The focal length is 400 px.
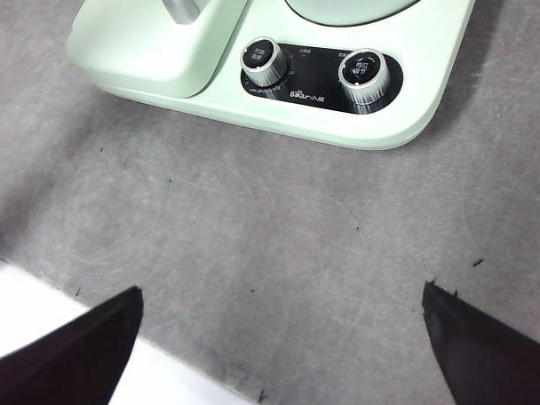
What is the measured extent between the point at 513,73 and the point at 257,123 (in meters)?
0.205

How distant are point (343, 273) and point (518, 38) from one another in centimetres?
23.3

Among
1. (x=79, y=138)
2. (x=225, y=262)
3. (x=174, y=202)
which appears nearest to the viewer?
(x=225, y=262)

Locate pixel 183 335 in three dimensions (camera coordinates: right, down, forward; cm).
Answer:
(-7.4, 11.4, 34.7)

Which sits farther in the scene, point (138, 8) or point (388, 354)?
point (138, 8)

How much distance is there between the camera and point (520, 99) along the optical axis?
11.75 inches

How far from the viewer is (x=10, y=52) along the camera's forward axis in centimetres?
60.5

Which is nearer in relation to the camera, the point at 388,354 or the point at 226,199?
the point at 388,354

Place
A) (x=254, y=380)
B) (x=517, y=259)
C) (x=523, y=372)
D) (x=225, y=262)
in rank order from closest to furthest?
(x=523, y=372) → (x=517, y=259) → (x=254, y=380) → (x=225, y=262)

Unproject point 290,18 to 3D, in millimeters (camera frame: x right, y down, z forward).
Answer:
(18, -156, 339)

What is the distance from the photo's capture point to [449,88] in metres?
0.323

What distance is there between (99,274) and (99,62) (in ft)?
0.665

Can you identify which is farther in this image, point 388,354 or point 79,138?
point 79,138

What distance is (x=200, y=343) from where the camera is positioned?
13.34 inches

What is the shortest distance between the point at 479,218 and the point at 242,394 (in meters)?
0.221

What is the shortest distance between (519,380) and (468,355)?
0.057 feet

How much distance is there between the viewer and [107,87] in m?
0.403

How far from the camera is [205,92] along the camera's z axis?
13.79 inches

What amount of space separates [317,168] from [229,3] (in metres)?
0.159

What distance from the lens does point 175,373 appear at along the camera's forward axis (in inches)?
13.35

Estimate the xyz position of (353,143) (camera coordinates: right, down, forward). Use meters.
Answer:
(0.061, -0.043, 0.292)

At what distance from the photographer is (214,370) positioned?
32.6 cm

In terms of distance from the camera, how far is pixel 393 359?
0.278 metres
